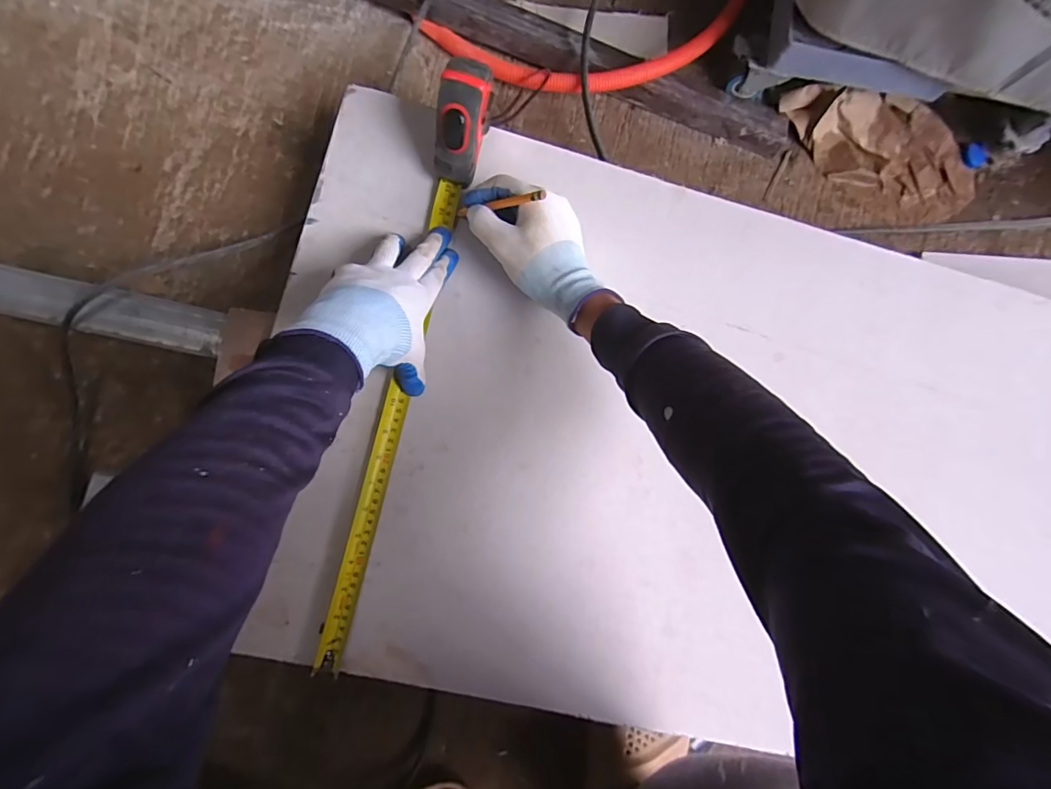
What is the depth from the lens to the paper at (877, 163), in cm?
60.6
